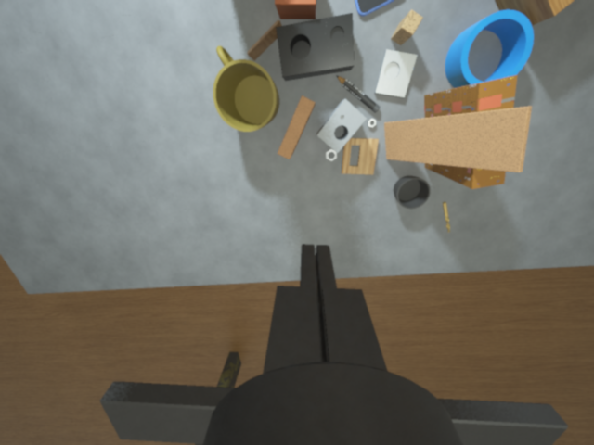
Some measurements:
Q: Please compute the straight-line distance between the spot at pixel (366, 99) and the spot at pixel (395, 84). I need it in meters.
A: 0.052 metres.
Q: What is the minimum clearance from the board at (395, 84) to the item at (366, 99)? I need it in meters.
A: 0.011 metres.
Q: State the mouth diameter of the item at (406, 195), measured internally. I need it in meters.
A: 0.055 metres.
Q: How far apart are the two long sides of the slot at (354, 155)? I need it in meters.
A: 0.017 metres.
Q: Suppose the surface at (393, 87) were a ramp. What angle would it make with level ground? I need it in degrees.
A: 0°.
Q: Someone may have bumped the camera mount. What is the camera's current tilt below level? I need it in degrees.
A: 66°.
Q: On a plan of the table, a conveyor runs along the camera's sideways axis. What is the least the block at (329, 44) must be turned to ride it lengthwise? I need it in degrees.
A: 7°.
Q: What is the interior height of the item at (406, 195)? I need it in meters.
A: 0.032 metres.
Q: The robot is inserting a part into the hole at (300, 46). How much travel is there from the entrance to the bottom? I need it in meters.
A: 0.034 metres.
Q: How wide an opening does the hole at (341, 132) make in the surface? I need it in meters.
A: 0.023 metres.
